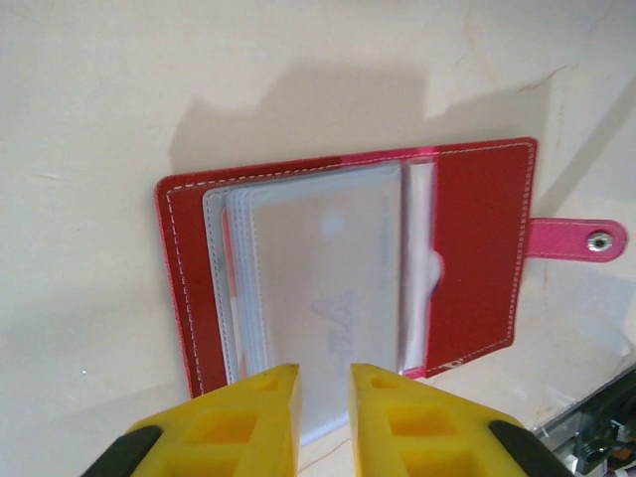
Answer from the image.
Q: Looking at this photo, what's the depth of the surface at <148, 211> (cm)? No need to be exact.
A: 10 cm.
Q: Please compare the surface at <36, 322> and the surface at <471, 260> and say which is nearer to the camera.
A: The surface at <36, 322>.
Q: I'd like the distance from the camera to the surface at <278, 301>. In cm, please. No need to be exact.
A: 12 cm.
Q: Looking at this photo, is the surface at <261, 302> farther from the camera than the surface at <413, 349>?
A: Nope.
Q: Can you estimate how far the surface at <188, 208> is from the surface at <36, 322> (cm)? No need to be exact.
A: 5 cm.
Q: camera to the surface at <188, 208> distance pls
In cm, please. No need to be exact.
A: 10 cm.
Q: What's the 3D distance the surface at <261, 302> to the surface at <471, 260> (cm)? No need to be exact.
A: 10 cm.
